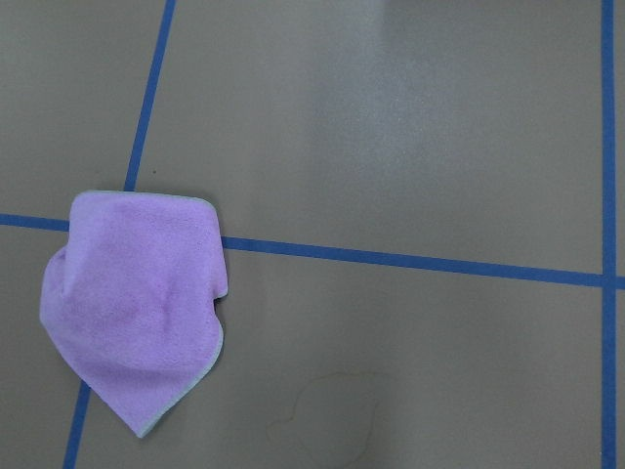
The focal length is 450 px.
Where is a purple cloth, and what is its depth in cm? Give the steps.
Position in the image: (133, 283)
Opposite edges: (122, 418), (143, 194)
Size in pixels = sqrt((143 - 122)^2 + (418 - 194)^2) = 225 px
Physical size ≈ 17.5 cm
Distance from the camera = focal length * physical size / size in pixels = 450 * 17.5 / 225 = 35.0 cm
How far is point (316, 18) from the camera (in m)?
0.416
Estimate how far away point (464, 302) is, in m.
0.352
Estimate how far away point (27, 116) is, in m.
0.427
